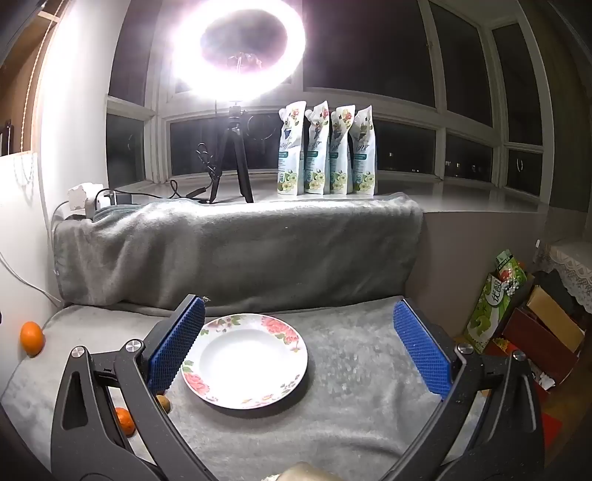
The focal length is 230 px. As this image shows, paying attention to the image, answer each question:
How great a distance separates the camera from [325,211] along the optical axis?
1.235ft

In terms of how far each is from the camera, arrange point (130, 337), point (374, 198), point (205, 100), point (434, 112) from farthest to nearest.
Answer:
point (434, 112) > point (205, 100) > point (374, 198) > point (130, 337)

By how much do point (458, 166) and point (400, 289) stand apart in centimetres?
130.8

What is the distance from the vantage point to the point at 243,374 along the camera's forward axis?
0.887ft

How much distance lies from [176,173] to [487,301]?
1.457 meters

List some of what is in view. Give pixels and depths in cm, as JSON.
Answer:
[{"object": "floral plate", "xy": [252, 361], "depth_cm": 29.4}]

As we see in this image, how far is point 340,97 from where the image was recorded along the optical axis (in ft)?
3.294

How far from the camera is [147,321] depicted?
0.352m

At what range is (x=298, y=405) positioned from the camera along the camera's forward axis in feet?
0.736

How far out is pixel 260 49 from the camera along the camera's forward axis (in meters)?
0.366

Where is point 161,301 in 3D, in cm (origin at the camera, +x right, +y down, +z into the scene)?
(-27.5, 13.8, 38.8)

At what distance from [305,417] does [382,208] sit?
13.92 inches

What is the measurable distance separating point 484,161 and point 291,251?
1.761 meters

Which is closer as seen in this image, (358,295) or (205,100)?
(358,295)

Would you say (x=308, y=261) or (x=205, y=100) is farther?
(x=205, y=100)

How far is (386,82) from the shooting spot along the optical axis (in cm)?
101.2

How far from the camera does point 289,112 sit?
492 mm

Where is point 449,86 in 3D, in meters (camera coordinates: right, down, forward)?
(0.997, -0.969, 1.004)
